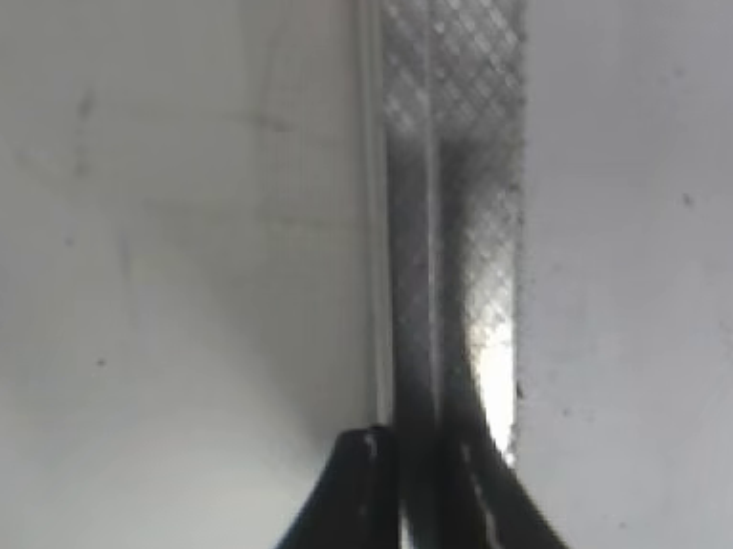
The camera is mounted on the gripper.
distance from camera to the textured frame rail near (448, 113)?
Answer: 102 millimetres
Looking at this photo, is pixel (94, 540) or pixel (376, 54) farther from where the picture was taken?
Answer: Pixel (94, 540)
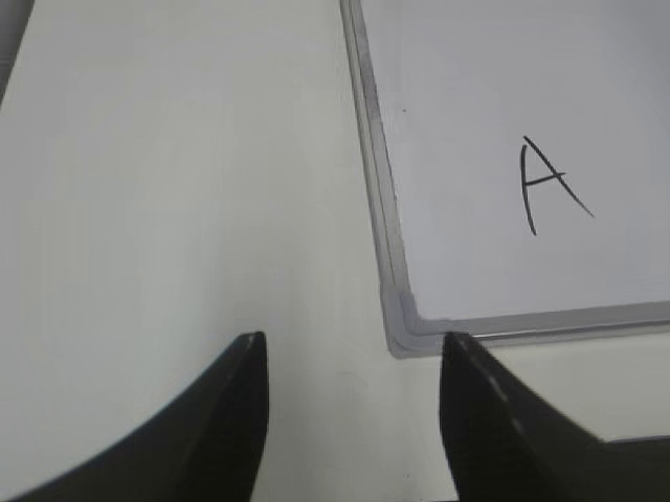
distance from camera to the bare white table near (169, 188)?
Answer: 407 millimetres
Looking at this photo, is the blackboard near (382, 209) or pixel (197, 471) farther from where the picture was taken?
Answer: The blackboard near (382, 209)
